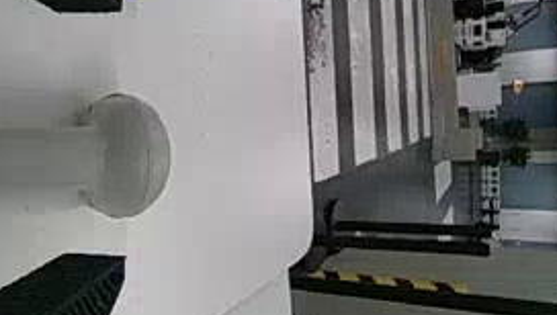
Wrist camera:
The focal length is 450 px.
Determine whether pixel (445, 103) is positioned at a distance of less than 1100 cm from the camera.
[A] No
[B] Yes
[B]
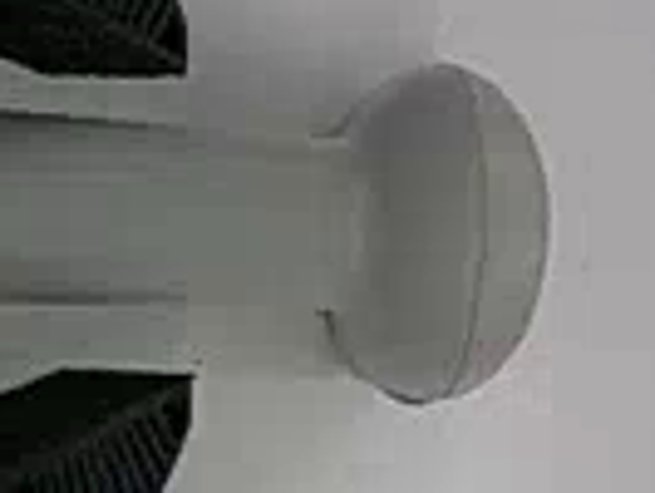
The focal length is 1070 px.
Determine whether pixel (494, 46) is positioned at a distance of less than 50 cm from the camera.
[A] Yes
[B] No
[A]
